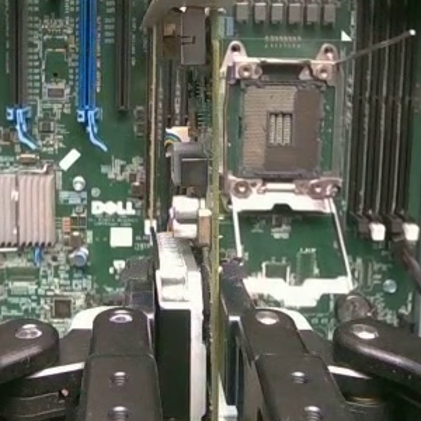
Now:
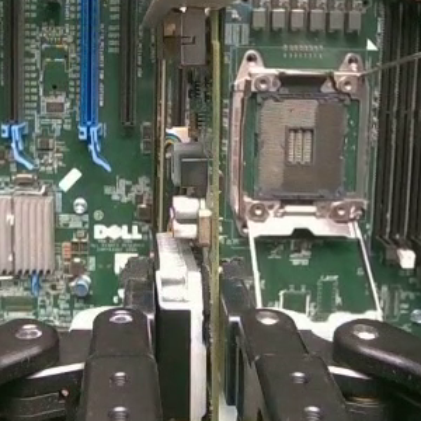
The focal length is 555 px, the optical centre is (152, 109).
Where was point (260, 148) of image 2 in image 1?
[243, 130]
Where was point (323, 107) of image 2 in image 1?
[301, 93]
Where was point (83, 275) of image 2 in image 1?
[81, 247]
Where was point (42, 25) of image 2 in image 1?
[44, 18]
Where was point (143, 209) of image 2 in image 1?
[137, 187]
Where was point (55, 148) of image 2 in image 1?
[56, 130]
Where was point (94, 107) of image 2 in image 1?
[91, 92]
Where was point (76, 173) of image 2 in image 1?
[75, 153]
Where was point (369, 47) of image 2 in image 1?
[344, 37]
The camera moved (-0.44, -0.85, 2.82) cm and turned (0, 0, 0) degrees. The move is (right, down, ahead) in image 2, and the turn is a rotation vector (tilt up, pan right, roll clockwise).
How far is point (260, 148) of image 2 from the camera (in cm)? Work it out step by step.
Same point in image 1: (243, 130)
Lens distortion: small
Without the rotation = (243, 130) rotated by (0, 0, 0) degrees = (243, 130)
Shift in y = 130 - 148 = -18 px
Pixels from centre = 130 - 109 = 21 px
Depth = (focal length * move down - pixels from centre * move ahead) / shift = (555 * (-0.85) - 21 * 2.82) / (-18) = (-471.75 - 59.22) / (-18) = -530.97 / (-18) = 29.5 cm
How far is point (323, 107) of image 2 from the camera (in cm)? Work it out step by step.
Same point in image 1: (301, 93)
Lens distortion: small
Without the rotation = (301, 93) rotated by (0, 0, 0) degrees = (301, 93)
Shift in x = 301 - 323 = -22 px
Pixels from centre = 301 - 152 = 149 px
Depth = (focal length * move right - pixels from centre * move ahead) / shift = (555 * (-0.44) - 149 * 2.82) / (-22) = (-244.2 - 420.18) / (-22) = -664.38 / (-22) = 30.2 cm
